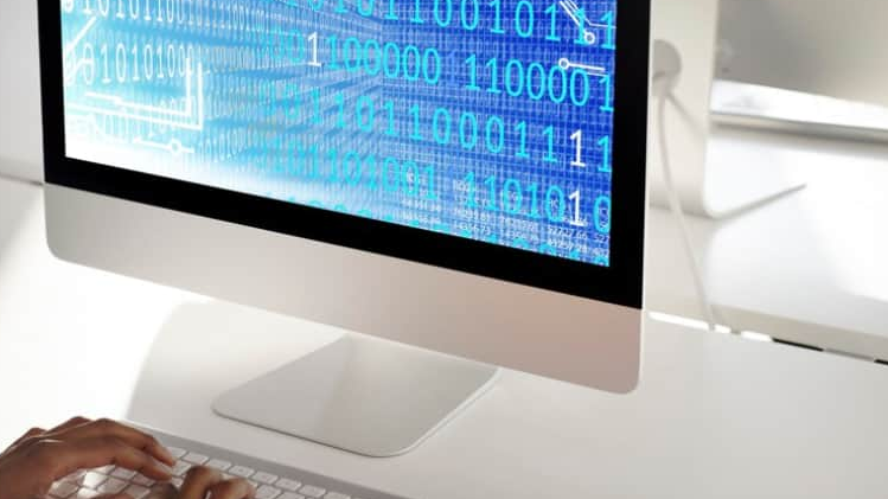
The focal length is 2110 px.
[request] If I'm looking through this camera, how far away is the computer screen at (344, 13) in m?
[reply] 1.55 m
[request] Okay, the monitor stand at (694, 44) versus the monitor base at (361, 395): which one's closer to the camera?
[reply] the monitor base
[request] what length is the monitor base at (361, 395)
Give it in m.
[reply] 0.22 m
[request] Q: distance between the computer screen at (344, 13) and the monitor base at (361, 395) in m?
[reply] 0.31 m
